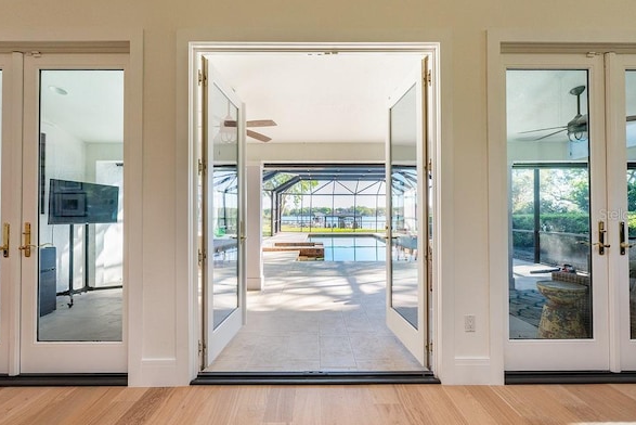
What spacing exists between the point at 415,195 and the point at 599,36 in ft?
5.44

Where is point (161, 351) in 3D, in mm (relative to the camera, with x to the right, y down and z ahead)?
(-1089, 973, 2319)

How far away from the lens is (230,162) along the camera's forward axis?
10.7ft

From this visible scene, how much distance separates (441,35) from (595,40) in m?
1.09

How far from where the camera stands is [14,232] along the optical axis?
2.40m

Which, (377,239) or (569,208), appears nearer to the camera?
(569,208)

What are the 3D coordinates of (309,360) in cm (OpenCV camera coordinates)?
(-7, 121, 271)

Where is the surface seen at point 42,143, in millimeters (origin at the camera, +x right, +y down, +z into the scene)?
(-2047, -511, 2475)

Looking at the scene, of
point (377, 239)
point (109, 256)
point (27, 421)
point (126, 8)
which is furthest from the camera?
point (377, 239)

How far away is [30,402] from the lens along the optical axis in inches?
83.3

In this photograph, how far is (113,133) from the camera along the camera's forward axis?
257 centimetres

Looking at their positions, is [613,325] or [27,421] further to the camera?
[613,325]

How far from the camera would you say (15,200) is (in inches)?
94.5

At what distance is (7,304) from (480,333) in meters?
3.38

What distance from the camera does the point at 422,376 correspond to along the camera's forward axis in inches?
94.0

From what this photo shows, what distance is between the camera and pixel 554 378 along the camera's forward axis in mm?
2352

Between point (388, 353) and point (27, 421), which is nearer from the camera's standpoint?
point (27, 421)

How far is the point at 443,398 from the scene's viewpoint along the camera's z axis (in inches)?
85.3

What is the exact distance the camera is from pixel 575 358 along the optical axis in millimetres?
2436

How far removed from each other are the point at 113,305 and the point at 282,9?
8.25ft

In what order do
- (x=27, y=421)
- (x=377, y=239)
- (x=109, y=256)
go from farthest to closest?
(x=377, y=239) → (x=109, y=256) → (x=27, y=421)

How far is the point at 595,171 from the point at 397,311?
194 centimetres

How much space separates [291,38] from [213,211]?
147cm
